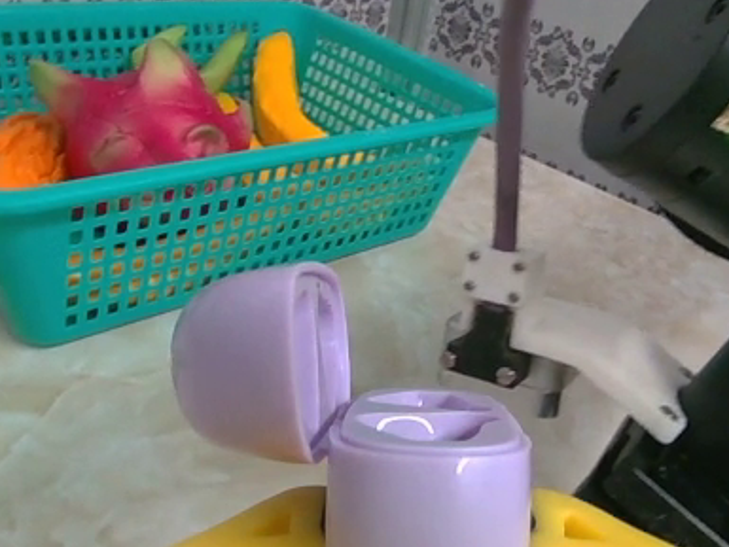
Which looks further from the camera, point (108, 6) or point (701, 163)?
point (108, 6)

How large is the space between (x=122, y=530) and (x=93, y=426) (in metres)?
0.060

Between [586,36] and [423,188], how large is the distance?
33.6 cm

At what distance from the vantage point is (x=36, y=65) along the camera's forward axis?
446mm

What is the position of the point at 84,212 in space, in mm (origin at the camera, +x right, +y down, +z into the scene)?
(-121, -26, 330)

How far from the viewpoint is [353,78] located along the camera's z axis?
0.588 meters

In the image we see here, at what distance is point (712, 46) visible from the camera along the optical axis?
0.452ft

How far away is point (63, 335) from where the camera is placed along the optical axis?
0.377 meters

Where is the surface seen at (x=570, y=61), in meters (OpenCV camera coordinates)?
(0.207, -0.213, 0.731)

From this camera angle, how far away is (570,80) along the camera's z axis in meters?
0.737

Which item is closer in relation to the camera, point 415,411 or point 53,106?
point 415,411

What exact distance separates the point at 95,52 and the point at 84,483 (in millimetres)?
337

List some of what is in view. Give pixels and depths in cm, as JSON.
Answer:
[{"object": "teal basket", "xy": [205, 250], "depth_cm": 40.0}]

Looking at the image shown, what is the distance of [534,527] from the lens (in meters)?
0.082

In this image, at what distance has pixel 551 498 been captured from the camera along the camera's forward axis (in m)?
0.087

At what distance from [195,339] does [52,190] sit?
0.803ft

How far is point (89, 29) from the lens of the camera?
0.530 meters

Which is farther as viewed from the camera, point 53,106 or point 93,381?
point 53,106
